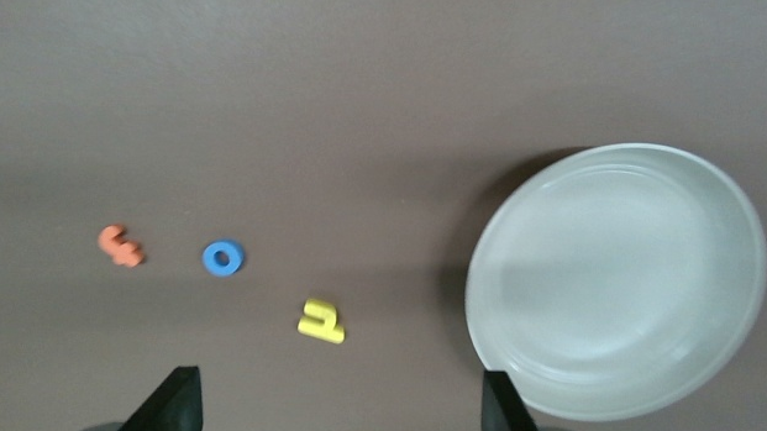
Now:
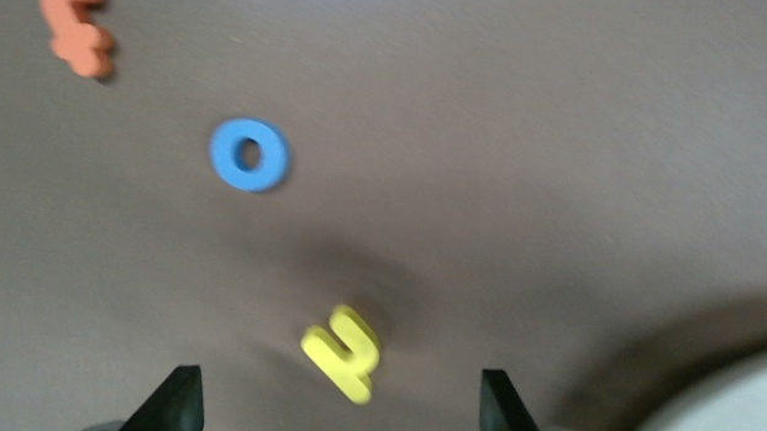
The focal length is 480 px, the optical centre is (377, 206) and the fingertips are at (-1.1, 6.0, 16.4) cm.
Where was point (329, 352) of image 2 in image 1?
[312, 326]
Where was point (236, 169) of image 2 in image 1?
[220, 267]
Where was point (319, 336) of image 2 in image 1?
[303, 321]
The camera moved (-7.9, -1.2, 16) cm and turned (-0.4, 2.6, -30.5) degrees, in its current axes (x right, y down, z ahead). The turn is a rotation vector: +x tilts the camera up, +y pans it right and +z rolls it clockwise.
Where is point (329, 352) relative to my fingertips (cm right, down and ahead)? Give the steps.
Same point in image 1: (312, 326)
Lens distortion: small
With the camera's turn undone = (312, 326) rotated by (0.4, -2.6, 30.5) degrees = (239, 268)
Disparity in x = 239 - 329 = -90 px
Pixels from centre = 239 - 377 = -138 px
Depth = (focal length * move right - pixels from centre * move ahead) / disparity = (480 * (-7.9) - (-138) * 16) / (-90) = (-3792 - (-2208)) / (-90) = -1584 / (-90) = 17.6 cm
Right of the camera = (x - centre x) * depth / focal length = (329 - 377) * 17.6 / 480 = -1.8 cm
Down from the camera = (y - centre y) * depth / focal length = (352 - 206) * 17.6 / 480 = 5.4 cm
From the fingertips = (right, down, depth) - fingertips = (-1.8, 5.4, 17.6) - (-1.1, 6.0, 16.4) = (-0.7, -0.6, 1.2) cm
Between the fingers? maybe
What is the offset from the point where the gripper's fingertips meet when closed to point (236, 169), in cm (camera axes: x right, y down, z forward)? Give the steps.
Same point in image 1: (220, 267)
Lens distortion: small
With the camera's turn undone = (220, 267) rotated by (0.4, -2.6, 30.5) degrees = (188, 169)
Disparity in x = 188 - 236 = -48 px
Pixels from centre = 188 - 377 = -189 px
Depth = (focal length * move right - pixels from centre * move ahead) / disparity = (480 * (-7.9) - (-189) * 16) / (-48) = (-3792 - (-3024)) / (-48) = -768 / (-48) = 16.0 cm
Right of the camera = (x - centre x) * depth / focal length = (236 - 377) * 16.0 / 480 = -4.7 cm
Down from the camera = (y - centre y) * depth / focal length = (169 - 206) * 16.0 / 480 = -1.2 cm
From the fingertips = (right, down, depth) - fingertips = (-4.7, -1.2, 16.0) - (-1.1, 6.0, 16.4) = (-3.6, -7.2, -0.4) cm
Between the fingers? no
